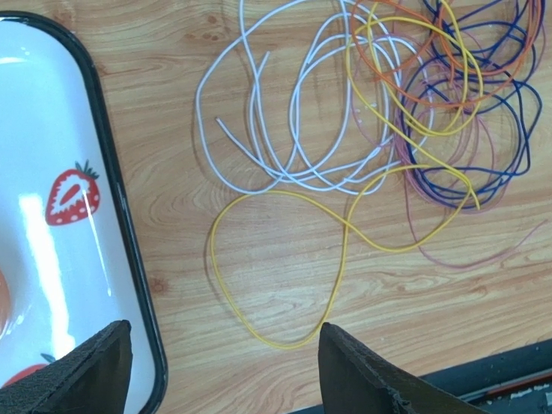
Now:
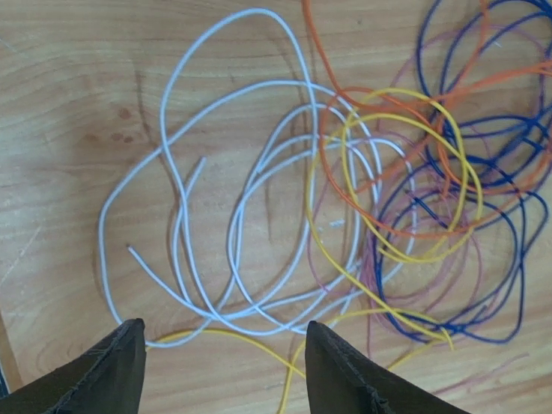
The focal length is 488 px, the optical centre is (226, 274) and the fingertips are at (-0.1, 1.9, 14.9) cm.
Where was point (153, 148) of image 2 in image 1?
[232, 44]
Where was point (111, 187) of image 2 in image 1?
[203, 72]
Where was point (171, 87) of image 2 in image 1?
[243, 2]
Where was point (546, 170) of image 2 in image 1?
[532, 62]
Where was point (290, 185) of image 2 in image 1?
[332, 74]
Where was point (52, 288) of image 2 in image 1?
[161, 150]
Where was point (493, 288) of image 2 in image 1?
[506, 166]
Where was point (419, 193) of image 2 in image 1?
[431, 81]
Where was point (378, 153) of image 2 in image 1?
[396, 49]
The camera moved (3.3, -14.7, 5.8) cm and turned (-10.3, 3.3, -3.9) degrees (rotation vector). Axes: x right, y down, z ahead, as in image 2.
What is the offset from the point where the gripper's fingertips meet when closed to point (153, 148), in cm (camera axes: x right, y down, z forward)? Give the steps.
In image 1: (232, 44)
Lens distortion: small
Without the rotation = (232, 44) rotated by (10.3, -3.3, 3.9) degrees = (224, -74)
Disparity in y = -74 − 148 = -222 px
Pixels from centre = -74 − 274 = -348 px
Depth = (focal length × move down − pixels from centre × move ahead) / disparity = (488 × (-14.7) − (-348) × 5.8) / (-222) = (-7173.6 − (-2018.4)) / (-222) = -5155.2 / (-222) = 23.2 cm
Right of the camera = (x − centre x) × depth / focal length = (153 − 226) × 23.2 / 488 = -3.5 cm
Down from the camera = (y − centre y) × depth / focal length = (148 − 274) × 23.2 / 488 = -6.0 cm
Offset = (right, down, depth) − fingertips = (-3.5, -6.0, 23.2) − (-0.1, 1.9, 14.9) = (-3.4, -7.9, 8.3) cm
Between the fingers? no
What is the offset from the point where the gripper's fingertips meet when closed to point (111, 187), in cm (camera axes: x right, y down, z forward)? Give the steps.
In image 1: (203, 72)
Lens distortion: small
Without the rotation = (203, 72) rotated by (10.3, -3.3, 3.9) degrees = (189, -44)
Disparity in y = -44 − 187 = -231 px
Pixels from centre = -44 − 274 = -318 px
Depth = (focal length × move down − pixels from centre × move ahead) / disparity = (488 × (-14.7) − (-318) × 5.8) / (-231) = (-7173.6 − (-1844.4)) / (-231) = -5329.2 / (-231) = 23.1 cm
Right of the camera = (x − centre x) × depth / focal length = (111 − 226) × 23.1 / 488 = -5.4 cm
Down from the camera = (y − centre y) × depth / focal length = (187 − 274) × 23.1 / 488 = -4.1 cm
Offset = (right, down, depth) − fingertips = (-5.4, -4.1, 23.1) − (-0.1, 1.9, 14.9) = (-5.3, -6.0, 8.2) cm
Between the fingers? no
